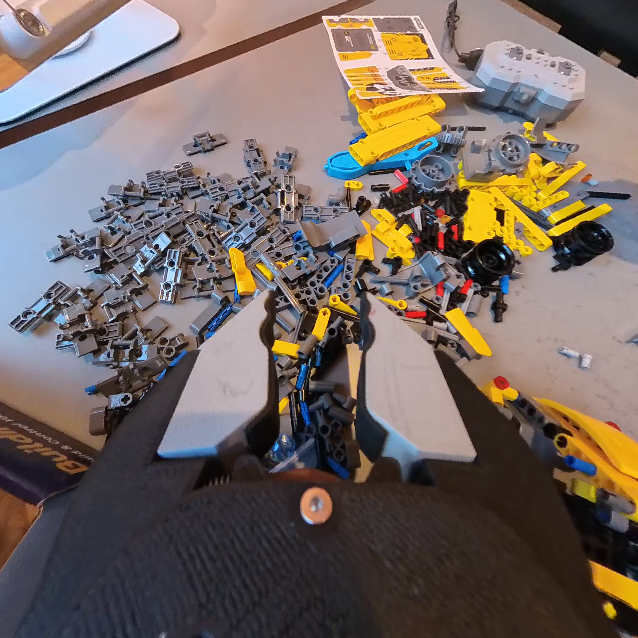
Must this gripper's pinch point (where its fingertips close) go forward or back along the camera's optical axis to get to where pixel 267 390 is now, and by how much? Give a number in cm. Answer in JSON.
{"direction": "back", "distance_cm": 7.4}

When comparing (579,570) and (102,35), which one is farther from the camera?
(102,35)

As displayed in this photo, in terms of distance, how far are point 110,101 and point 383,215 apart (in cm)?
28.0

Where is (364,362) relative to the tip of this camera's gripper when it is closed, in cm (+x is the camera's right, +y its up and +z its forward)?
(1.6, -3.0, -6.3)

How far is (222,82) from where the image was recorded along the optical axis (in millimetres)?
275

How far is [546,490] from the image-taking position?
56mm

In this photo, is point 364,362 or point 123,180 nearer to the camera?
point 364,362

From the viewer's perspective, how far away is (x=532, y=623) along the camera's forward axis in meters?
0.038

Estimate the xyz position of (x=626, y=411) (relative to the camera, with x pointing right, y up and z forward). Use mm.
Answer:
(213, -64, 185)

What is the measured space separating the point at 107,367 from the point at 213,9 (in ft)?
1.393

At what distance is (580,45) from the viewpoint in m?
0.380

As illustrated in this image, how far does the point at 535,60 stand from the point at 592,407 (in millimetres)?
323

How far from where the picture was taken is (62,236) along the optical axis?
0.194 meters

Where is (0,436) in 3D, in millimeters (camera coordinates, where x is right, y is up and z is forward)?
(-143, -53, 120)

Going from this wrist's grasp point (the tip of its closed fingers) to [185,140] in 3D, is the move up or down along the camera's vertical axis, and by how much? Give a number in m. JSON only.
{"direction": "up", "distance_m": 0.148}

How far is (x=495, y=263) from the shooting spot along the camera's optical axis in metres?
0.204

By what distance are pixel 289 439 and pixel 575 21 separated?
2.063ft

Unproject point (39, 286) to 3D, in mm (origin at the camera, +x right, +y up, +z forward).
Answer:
(-195, 22, 186)

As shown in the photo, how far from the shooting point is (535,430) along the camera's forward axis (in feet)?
0.474

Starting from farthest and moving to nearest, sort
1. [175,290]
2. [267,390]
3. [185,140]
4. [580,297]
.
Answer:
1. [185,140]
2. [580,297]
3. [175,290]
4. [267,390]

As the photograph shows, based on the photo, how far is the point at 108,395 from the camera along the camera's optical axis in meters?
0.163

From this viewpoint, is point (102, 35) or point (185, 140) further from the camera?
point (102, 35)

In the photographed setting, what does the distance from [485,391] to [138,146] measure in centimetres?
33.5

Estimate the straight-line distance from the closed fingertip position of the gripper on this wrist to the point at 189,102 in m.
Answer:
0.258

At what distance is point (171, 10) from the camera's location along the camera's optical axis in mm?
311

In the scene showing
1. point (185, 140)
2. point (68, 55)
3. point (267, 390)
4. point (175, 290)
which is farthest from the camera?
point (68, 55)

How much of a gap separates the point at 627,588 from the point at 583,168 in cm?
32.0
